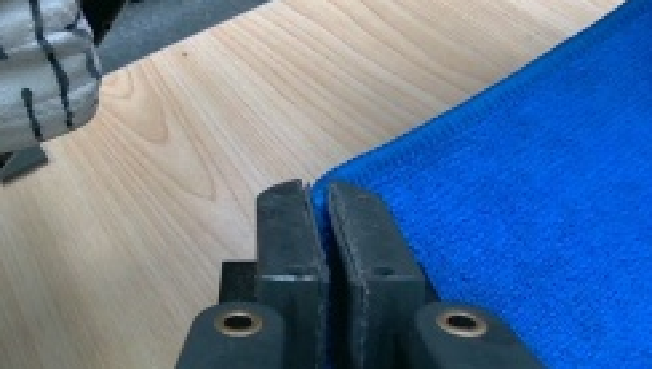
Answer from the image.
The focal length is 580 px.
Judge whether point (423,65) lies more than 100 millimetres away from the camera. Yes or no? yes
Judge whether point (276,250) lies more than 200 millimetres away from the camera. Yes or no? no
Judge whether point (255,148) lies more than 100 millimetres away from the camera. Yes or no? yes
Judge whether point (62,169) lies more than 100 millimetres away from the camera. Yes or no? yes
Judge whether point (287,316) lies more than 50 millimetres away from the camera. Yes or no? yes
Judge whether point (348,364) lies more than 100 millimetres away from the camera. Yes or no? no
